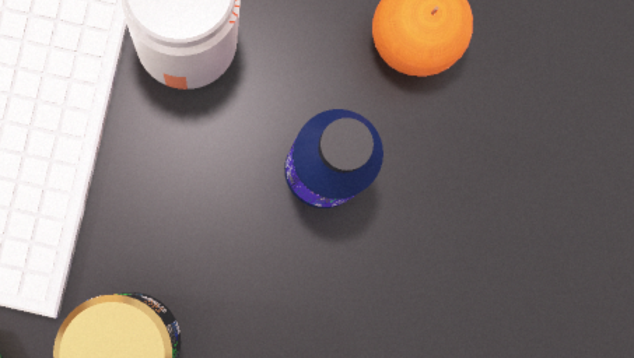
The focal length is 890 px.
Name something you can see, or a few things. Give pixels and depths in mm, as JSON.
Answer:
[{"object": "keyboard", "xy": [14, 94], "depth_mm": 593}, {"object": "bottle", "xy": [333, 158], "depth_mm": 510}]

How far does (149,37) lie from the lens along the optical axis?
0.51 metres

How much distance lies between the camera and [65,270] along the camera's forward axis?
0.58m

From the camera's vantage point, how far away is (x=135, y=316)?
479mm

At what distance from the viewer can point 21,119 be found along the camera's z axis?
0.59 meters

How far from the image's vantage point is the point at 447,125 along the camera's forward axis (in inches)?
25.10

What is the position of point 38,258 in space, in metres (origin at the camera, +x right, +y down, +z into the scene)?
(-0.186, 0.053, 0.579)

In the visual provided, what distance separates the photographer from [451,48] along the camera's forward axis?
59.1 cm

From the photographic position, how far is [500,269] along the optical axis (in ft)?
2.06

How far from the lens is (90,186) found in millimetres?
605
